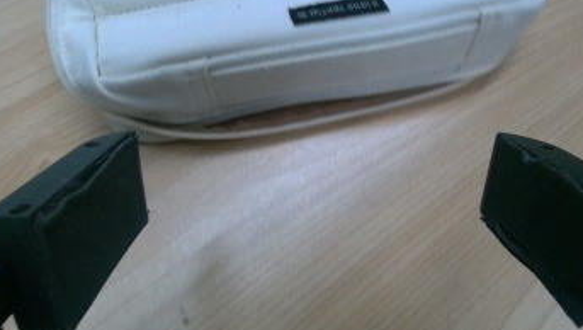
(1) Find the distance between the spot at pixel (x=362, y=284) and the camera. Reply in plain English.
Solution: Along the camera's viewing axis, the spot at pixel (x=362, y=284) is 15.0 centimeters out.
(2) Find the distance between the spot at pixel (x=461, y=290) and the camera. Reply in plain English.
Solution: Along the camera's viewing axis, the spot at pixel (x=461, y=290) is 15.1 centimeters out.
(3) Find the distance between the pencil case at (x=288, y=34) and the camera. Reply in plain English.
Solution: Along the camera's viewing axis, the pencil case at (x=288, y=34) is 14.1 centimeters out.
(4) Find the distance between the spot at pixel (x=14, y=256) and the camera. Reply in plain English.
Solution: Along the camera's viewing axis, the spot at pixel (x=14, y=256) is 6.1 centimeters out.
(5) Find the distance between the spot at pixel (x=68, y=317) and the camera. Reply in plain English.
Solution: Along the camera's viewing axis, the spot at pixel (x=68, y=317) is 6.7 centimeters out.
